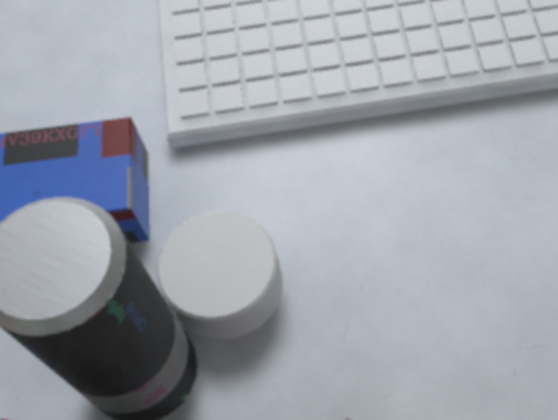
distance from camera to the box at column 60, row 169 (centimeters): 43
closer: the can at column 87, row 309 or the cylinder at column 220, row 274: can
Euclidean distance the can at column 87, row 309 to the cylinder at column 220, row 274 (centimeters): 12
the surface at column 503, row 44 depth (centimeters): 46
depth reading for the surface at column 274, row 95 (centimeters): 46
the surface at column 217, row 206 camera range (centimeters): 45
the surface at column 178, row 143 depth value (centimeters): 47
